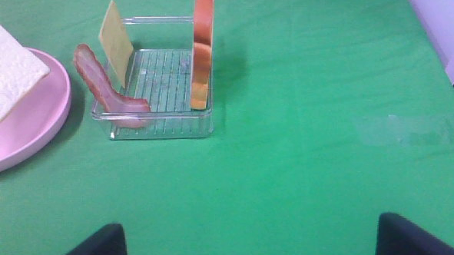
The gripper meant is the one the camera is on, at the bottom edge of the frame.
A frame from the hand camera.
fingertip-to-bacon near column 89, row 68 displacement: 15.9 centimeters left / 0.2 centimeters up / 31.3 centimeters forward
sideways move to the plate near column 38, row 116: 23.8 centimeters left
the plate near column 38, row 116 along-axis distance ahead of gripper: 34.5 centimeters
